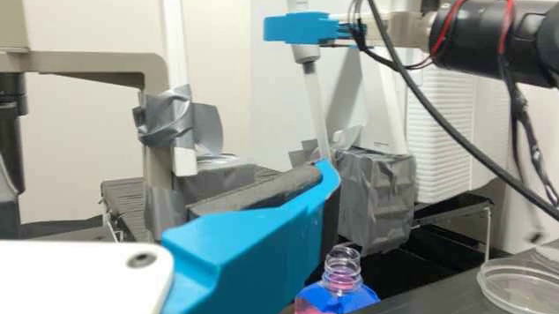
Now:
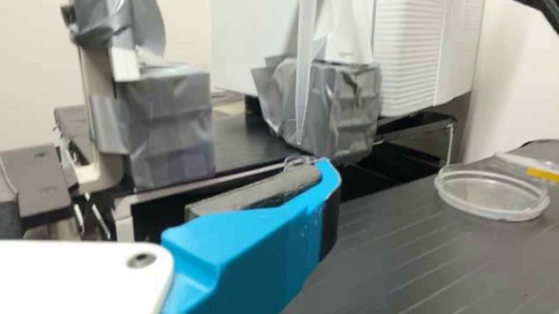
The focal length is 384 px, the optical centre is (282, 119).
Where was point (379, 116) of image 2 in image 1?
[415, 202]
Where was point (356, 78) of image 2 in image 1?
[391, 167]
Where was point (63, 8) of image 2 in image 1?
[134, 110]
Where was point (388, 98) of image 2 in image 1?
[423, 184]
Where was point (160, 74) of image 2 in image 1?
[213, 166]
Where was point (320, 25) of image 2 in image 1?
[354, 114]
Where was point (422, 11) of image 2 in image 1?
[452, 103]
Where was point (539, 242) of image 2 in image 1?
out of view
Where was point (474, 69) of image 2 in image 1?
[508, 151]
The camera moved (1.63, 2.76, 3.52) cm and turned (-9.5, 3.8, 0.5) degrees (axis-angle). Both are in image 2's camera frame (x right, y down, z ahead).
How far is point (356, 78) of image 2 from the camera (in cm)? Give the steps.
In image 1: (391, 167)
Lens distortion: small
Without the rotation = (391, 167) rotated by (9.5, -3.8, -0.5) degrees = (363, 102)
Disparity in y = 102 - 78 = 24 px
Pixels from centre = 102 - 119 = -17 px
Depth = (focal length × move down - pixels from centre × move ahead) / disparity = (384 × 2.76 - (-17) × 3.52) / 24 = (1059.84 - (-59.84)) / 24 = 1119.68 / 24 = 46.7 cm
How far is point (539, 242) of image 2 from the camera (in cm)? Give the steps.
In image 1: out of view, so can't triangulate
Depth ≈ 30.0 cm
